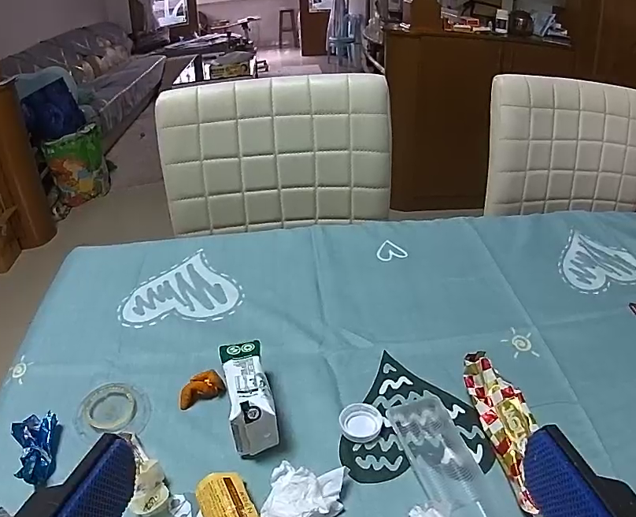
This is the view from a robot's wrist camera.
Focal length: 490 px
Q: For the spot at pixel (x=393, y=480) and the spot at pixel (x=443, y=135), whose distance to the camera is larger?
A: spot at pixel (x=443, y=135)
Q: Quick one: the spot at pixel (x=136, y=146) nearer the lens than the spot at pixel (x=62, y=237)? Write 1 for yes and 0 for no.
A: 0
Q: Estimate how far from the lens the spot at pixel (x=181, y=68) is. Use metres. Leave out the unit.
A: 4.48
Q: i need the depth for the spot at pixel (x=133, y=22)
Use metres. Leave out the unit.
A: 5.21
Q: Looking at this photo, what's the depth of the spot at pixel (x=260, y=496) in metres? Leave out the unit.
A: 0.38
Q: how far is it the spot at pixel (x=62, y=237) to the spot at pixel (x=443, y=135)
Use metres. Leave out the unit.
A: 1.98
